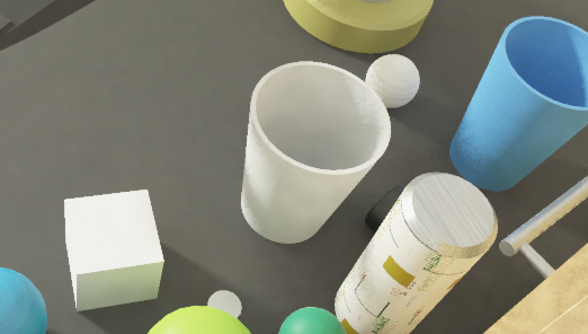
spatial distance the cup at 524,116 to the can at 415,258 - 16.9 cm
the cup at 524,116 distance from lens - 50.9 cm
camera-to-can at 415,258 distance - 39.3 cm
